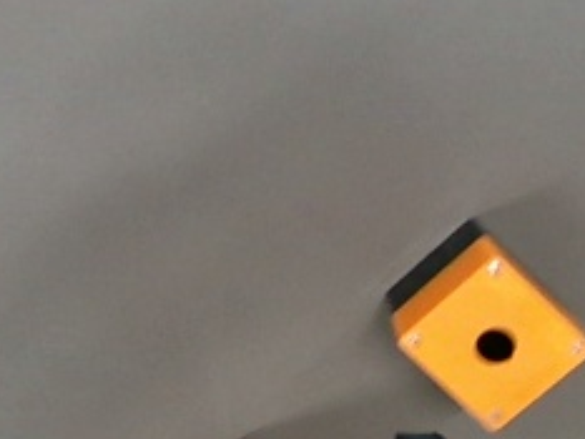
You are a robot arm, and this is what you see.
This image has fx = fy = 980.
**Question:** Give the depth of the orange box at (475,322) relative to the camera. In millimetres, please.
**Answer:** 520 millimetres

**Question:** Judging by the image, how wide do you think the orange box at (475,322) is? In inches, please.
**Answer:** 3.9 inches

